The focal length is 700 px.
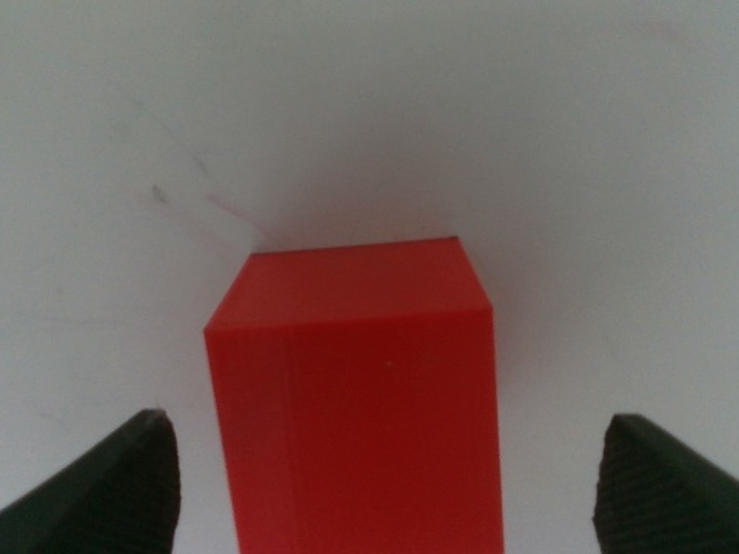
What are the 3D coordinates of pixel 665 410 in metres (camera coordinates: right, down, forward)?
(0.071, 0.032, 0.171)

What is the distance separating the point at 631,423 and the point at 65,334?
0.128m

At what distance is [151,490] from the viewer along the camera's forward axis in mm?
103

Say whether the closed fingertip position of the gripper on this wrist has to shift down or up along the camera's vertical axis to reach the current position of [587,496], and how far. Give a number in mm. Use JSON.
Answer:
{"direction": "down", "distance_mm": 25}

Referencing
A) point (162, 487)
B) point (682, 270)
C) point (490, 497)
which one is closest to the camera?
point (162, 487)

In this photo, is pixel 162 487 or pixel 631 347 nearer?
pixel 162 487

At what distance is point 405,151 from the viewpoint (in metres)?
0.154

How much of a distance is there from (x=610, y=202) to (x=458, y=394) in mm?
58

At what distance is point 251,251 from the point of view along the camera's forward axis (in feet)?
0.526

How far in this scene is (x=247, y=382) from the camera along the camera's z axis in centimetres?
12.8

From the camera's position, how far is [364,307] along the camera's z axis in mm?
132

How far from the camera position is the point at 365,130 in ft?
0.499

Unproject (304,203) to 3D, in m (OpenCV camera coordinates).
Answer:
(-0.015, -0.017, 0.158)

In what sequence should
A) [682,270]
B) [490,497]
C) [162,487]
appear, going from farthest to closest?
[682,270] → [490,497] → [162,487]

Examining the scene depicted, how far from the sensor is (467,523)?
0.138 metres

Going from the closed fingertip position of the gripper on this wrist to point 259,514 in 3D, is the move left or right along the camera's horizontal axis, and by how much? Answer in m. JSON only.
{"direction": "left", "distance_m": 0.025}

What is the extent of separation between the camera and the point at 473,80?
0.149 m

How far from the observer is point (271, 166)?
0.156 m

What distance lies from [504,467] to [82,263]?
11.4 centimetres

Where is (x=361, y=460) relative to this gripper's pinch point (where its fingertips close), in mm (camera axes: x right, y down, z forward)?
(-5, 4, 14)

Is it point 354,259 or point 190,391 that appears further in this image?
point 190,391

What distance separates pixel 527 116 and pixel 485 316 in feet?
0.155

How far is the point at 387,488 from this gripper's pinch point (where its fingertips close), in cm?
1.9

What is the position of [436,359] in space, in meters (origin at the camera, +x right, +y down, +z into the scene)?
(0.012, 0.015, 0.129)

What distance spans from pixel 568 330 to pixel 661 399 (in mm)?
29

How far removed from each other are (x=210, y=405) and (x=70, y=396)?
1.36 inches

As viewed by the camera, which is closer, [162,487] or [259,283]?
[162,487]
